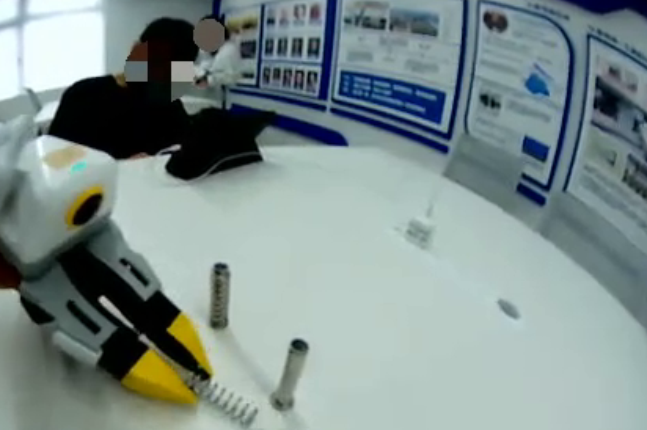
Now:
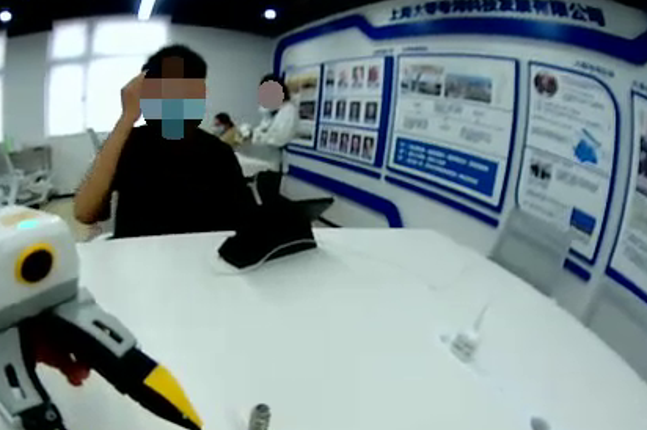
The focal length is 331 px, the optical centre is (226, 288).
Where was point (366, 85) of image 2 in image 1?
[308, 22]
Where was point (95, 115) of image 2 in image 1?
[31, 75]
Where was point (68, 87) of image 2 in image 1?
[3, 51]
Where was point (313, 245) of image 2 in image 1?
[259, 158]
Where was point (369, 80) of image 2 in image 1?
[311, 18]
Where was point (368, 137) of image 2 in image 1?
[311, 71]
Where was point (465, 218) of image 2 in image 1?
[414, 145]
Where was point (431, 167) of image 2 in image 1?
[377, 97]
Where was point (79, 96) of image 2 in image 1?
[15, 59]
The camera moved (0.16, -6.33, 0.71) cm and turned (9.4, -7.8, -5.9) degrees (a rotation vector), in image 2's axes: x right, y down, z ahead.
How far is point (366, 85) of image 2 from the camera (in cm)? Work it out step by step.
Same point in image 1: (308, 22)
Lens distortion: too large to triangulate
Estimated depth ≈ 243.6 cm
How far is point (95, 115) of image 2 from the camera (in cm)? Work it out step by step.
Same point in image 1: (31, 75)
Lens distortion: too large to triangulate
Estimated depth ≈ 371.6 cm
